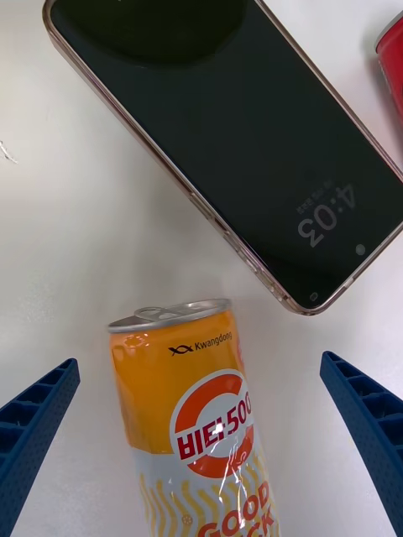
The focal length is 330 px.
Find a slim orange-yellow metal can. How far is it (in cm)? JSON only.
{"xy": [184, 394], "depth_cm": 11.1}
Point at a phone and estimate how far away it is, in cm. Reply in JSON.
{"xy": [232, 106], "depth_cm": 13.3}
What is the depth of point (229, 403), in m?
0.117
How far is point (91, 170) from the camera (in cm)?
16.1
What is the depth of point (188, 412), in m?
0.111
